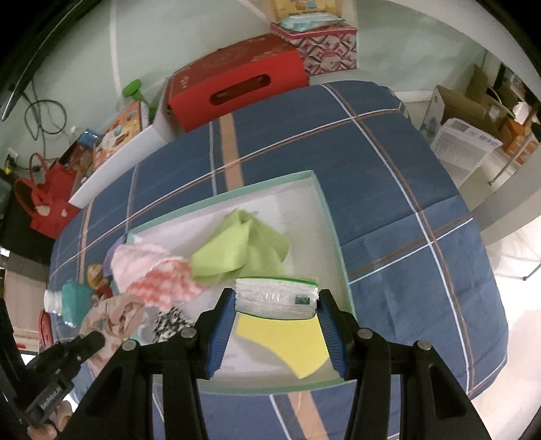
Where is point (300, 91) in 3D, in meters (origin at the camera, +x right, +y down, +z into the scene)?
(0.051, -0.285, 0.327)

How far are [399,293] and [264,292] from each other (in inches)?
6.45

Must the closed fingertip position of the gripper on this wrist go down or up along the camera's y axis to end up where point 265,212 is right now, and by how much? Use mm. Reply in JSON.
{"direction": "up", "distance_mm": 69}

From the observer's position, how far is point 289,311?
109 mm

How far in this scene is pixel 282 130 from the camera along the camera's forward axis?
11.69 inches

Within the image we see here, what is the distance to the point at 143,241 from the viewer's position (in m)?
0.293

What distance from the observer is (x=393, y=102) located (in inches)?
10.85

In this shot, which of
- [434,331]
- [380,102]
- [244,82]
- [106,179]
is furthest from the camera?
[106,179]

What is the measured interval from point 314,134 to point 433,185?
18.7 cm

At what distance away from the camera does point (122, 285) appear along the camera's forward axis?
7.84 inches

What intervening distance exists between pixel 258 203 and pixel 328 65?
50.5 centimetres

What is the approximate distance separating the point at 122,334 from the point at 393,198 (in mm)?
332

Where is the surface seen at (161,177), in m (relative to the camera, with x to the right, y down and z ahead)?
(-0.210, -0.113, 0.336)

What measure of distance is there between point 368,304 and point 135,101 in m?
0.862

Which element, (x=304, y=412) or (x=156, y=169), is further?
(x=156, y=169)

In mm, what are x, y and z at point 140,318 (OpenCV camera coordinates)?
(-129, 77, 160)

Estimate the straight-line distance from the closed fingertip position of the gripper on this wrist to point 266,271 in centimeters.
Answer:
7.8

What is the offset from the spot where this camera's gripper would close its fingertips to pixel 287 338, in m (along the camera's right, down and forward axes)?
(0.011, 0.058, 0.052)

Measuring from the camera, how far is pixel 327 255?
22.3 centimetres

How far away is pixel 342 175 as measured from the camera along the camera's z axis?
246 millimetres

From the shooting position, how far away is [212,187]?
295mm

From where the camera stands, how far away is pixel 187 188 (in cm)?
30.7

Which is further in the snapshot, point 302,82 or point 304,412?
point 302,82

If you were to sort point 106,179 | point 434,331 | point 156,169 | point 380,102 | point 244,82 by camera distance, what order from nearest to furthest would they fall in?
point 434,331, point 380,102, point 156,169, point 244,82, point 106,179

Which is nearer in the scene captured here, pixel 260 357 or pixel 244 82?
pixel 260 357

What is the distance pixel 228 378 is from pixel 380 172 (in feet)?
1.057

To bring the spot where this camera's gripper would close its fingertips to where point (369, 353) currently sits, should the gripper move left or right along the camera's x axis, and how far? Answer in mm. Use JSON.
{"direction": "right", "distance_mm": 32}
